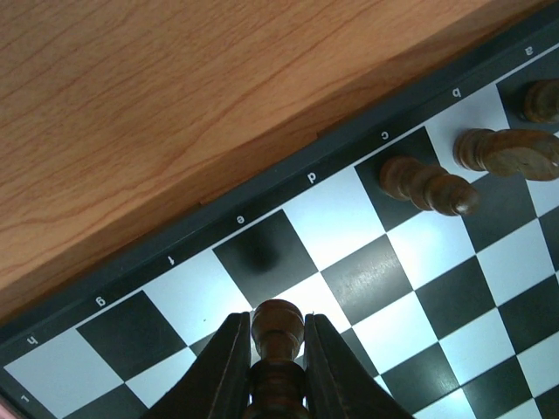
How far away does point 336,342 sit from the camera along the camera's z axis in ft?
0.239

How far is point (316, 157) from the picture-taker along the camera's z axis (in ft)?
0.421

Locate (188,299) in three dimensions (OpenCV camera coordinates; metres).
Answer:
(-0.035, 0.035, 0.136)

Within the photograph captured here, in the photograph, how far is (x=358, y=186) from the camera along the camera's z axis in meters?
0.133

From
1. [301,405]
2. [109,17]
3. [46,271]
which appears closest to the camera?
[301,405]

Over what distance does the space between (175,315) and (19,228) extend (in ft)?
0.238

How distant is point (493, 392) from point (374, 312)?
3.38 inches

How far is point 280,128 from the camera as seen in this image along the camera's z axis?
0.459 feet

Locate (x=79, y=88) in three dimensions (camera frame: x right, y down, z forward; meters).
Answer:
(-0.074, -0.046, 0.126)

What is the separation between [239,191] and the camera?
13.0cm

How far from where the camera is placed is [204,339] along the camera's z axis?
5.58 inches

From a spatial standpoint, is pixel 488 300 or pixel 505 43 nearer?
pixel 505 43

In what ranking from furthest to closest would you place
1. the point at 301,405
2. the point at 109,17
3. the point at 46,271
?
the point at 46,271, the point at 109,17, the point at 301,405

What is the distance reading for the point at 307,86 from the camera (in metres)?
0.137

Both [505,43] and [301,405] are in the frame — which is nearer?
[301,405]

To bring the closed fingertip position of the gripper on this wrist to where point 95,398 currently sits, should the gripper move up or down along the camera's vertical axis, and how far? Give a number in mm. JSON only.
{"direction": "down", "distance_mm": 45}

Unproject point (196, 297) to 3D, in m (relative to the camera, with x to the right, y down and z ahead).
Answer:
(-0.032, 0.034, 0.136)

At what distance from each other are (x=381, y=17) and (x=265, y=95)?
55 mm

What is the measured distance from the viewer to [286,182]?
5.08 inches

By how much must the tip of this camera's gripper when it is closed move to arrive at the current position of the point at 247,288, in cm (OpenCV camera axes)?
(-1.2, -0.3, 4.3)

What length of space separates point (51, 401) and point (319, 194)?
14.0 cm

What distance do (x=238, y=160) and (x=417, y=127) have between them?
0.071 m

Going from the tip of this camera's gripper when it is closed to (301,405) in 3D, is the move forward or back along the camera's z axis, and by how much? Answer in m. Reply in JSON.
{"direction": "back", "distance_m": 0.018}

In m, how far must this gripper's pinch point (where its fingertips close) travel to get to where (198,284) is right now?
0.051

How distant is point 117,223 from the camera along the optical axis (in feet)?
0.464

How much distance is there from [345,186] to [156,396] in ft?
0.394

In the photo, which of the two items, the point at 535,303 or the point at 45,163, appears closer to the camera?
the point at 45,163
